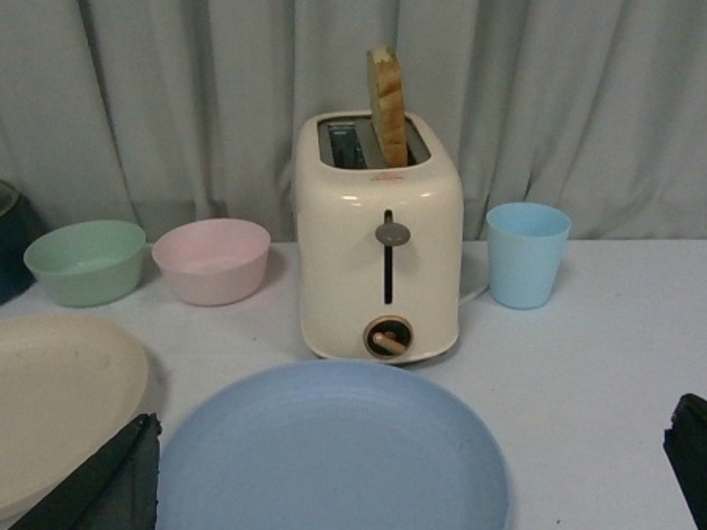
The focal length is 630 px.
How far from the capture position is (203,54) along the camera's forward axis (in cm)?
60.2

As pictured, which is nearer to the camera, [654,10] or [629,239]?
[654,10]

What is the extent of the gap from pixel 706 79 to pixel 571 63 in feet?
0.46

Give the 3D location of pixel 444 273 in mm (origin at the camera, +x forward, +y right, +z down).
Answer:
(492, 71, 7)

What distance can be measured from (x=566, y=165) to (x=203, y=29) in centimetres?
39.4

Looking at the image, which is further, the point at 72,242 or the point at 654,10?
the point at 72,242

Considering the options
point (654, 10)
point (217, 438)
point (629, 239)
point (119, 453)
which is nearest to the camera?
point (119, 453)

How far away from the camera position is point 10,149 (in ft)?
2.14

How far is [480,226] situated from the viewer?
71.4 cm

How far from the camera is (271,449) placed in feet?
1.43

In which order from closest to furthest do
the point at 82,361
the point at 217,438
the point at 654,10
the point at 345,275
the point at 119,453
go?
the point at 119,453 < the point at 217,438 < the point at 345,275 < the point at 82,361 < the point at 654,10

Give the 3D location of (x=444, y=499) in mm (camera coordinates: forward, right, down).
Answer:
(398, 58, 150)

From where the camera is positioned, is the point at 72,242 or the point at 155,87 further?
the point at 72,242

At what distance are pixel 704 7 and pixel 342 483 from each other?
54.1cm

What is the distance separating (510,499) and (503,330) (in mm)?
221

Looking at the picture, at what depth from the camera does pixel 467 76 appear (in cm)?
60.0

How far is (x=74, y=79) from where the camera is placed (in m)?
0.61

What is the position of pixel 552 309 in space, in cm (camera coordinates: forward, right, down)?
(60.8, 19.2, 4.3)

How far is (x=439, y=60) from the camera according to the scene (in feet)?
1.94

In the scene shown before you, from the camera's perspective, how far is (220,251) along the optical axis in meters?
0.68

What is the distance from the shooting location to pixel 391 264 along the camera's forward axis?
469mm

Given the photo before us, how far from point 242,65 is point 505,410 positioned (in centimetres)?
39.1

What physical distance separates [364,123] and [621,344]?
1.014ft
